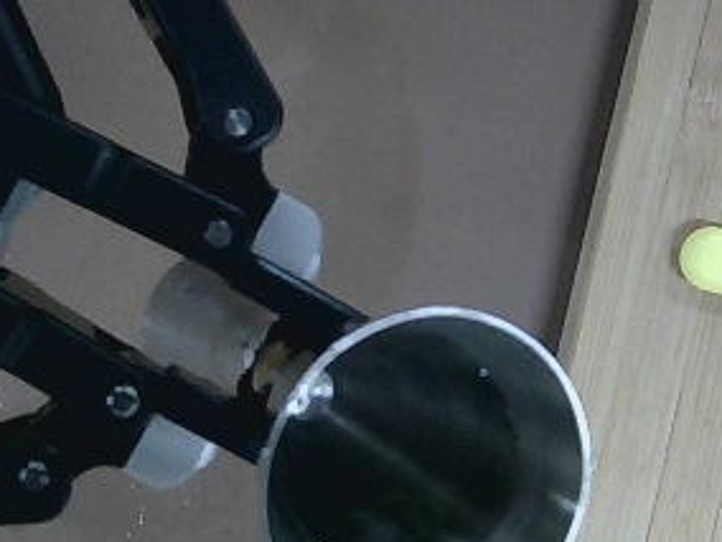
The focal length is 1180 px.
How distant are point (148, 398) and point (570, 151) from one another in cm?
27.0

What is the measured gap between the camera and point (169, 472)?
0.640ft

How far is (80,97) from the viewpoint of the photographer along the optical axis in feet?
1.372

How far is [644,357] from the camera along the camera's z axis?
16.25 inches

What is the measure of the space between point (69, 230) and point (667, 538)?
0.238 meters

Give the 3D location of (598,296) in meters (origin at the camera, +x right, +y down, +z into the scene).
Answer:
(0.083, 0.009, 0.411)

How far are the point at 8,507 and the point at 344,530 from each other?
56 mm

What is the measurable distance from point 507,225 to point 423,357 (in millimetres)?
265

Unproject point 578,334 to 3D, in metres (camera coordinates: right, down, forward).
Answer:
(0.076, 0.022, 0.412)

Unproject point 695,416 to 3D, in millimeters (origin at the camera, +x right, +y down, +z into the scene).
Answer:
(117, 51, 414)

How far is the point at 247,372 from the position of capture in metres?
0.198

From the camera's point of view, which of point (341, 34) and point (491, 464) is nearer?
point (491, 464)

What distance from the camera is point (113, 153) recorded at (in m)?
0.181

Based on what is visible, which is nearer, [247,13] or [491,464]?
[491,464]

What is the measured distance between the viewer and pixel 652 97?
41.1cm

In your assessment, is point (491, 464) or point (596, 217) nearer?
point (491, 464)

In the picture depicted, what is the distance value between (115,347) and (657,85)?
0.892ft

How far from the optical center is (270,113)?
0.618 ft

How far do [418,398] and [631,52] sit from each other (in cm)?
27.8

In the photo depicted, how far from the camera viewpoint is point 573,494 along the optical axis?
160mm

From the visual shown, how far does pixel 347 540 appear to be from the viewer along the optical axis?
0.172 metres
